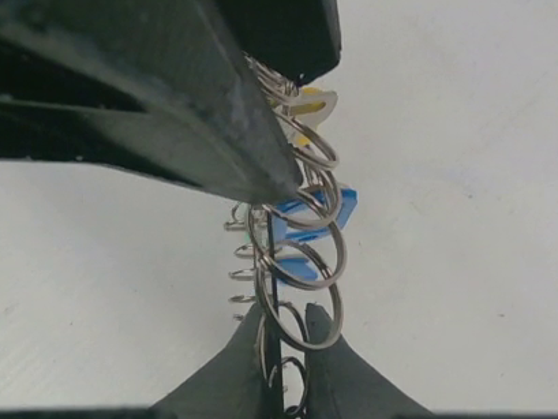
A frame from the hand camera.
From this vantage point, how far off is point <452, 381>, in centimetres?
That's 30.6 cm.
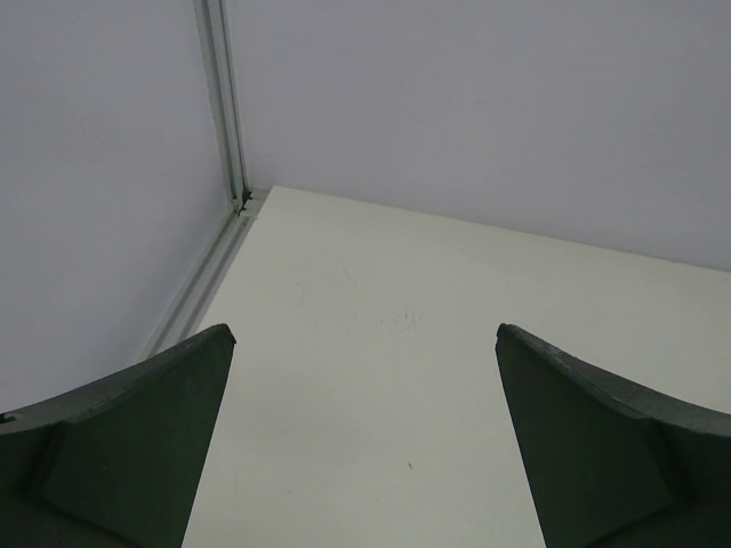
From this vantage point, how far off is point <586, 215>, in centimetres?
That's 72.9 cm.
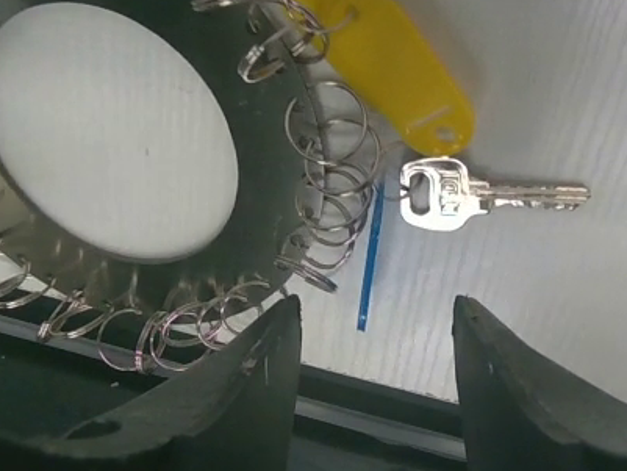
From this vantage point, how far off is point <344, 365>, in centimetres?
That's 22.0 cm.
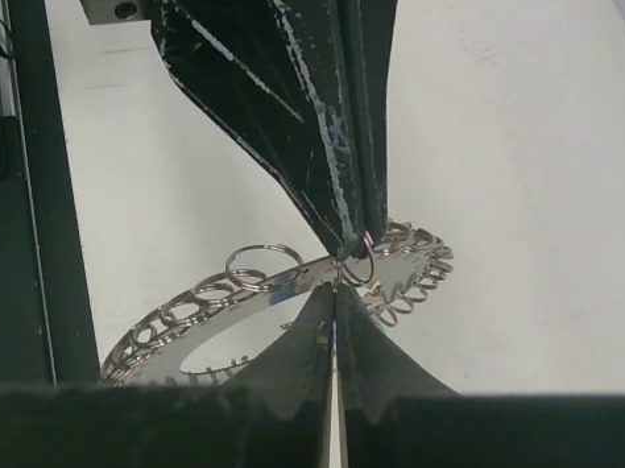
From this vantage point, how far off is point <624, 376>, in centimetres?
That's 48.2 cm.
